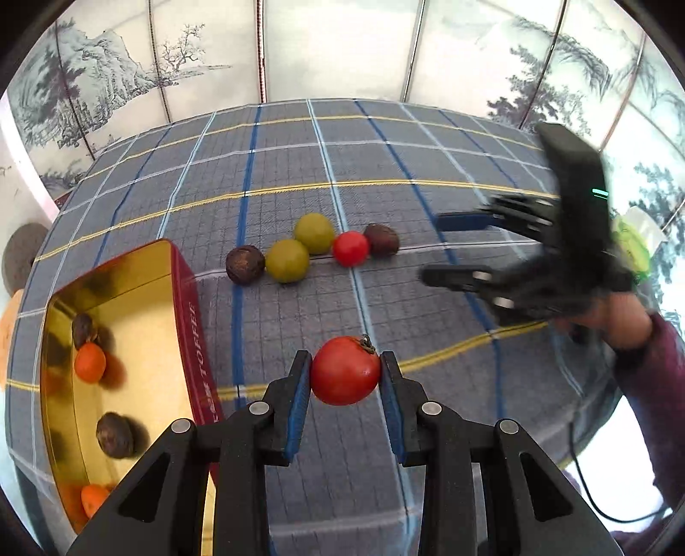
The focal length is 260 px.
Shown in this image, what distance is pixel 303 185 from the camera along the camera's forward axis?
295 mm

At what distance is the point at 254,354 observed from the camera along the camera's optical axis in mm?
190

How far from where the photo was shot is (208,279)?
0.722 feet

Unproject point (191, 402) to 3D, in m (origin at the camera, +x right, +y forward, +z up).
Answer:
(-0.087, 0.123, -0.065)

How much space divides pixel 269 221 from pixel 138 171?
30.5 centimetres

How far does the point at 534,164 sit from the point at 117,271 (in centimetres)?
73.9

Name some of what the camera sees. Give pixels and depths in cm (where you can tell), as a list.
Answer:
- small red tomato (350, 248): 21.7 cm
- checked blue-grey cloth (385, 171): 32.4 cm
- cable (589, 497)

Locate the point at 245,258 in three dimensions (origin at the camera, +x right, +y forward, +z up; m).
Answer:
(-0.082, 0.208, 0.025)

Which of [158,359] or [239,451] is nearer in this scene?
[239,451]

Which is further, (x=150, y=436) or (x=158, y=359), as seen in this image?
(x=158, y=359)

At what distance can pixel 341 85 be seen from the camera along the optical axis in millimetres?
692

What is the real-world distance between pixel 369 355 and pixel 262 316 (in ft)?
0.412

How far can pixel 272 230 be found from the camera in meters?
0.255

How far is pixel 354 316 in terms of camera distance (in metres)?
0.213

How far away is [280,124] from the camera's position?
1.275 feet

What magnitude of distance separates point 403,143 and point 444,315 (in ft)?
1.004

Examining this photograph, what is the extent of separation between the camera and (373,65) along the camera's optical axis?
63.3 centimetres

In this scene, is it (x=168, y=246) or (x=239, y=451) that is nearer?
(x=239, y=451)
